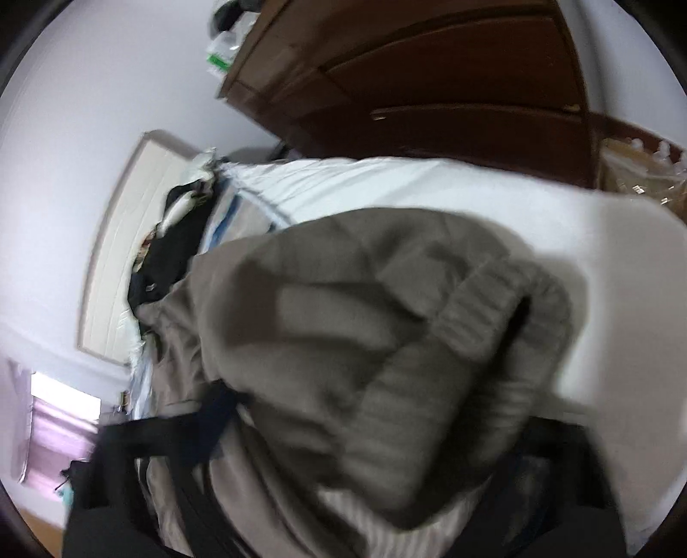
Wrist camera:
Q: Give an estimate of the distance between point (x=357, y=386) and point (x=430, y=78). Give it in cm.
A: Roughly 41.4 centimeters
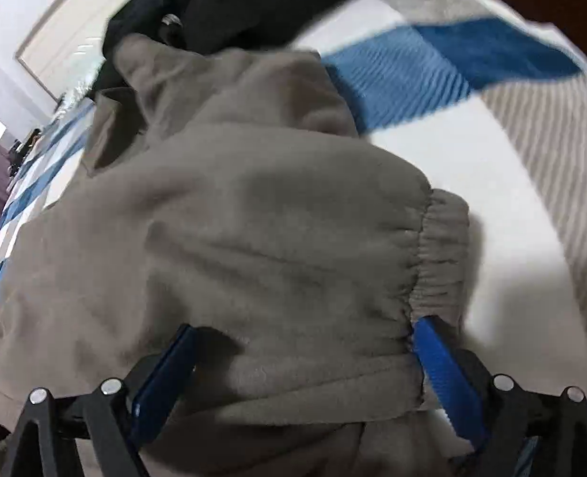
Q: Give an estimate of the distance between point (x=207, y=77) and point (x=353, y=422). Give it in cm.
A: Roughly 21.6 centimeters
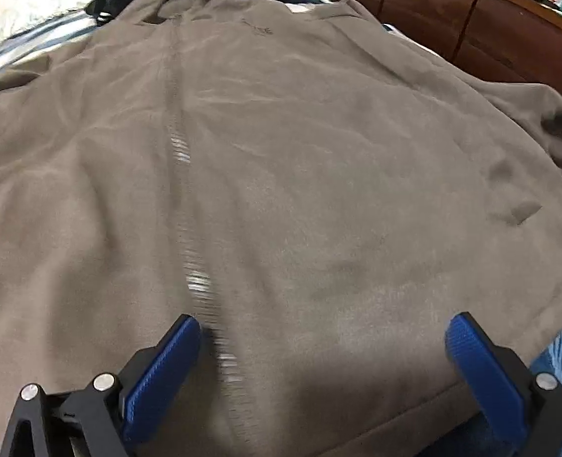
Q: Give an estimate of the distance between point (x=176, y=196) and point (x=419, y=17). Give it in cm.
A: Roughly 89.6 centimeters
